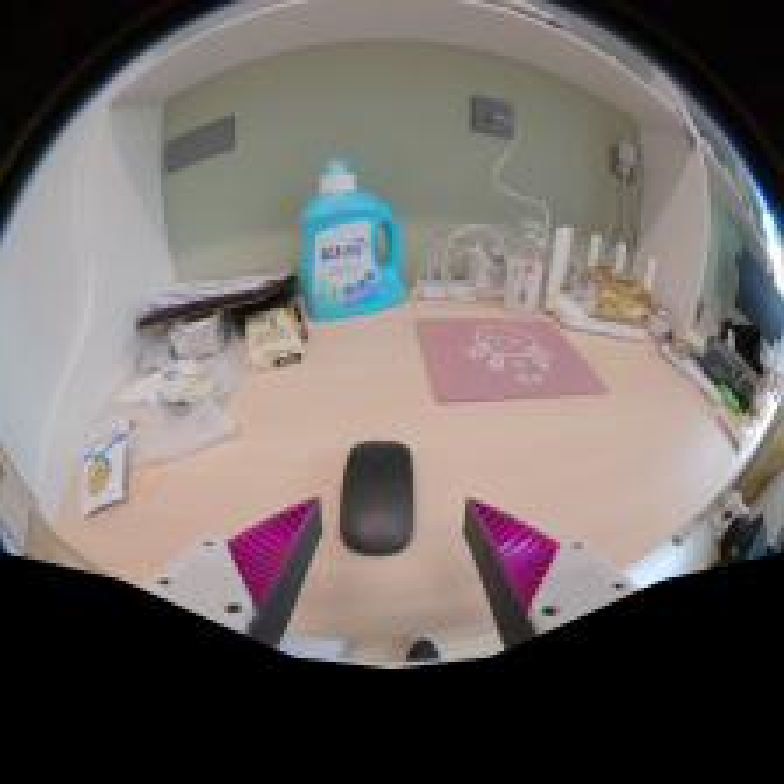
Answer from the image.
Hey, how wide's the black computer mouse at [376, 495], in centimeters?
5.4
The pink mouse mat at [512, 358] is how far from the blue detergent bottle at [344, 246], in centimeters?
30.7
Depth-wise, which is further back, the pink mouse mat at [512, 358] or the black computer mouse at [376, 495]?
pink mouse mat
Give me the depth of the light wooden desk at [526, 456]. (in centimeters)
28.1
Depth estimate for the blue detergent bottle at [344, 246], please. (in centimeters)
44.1
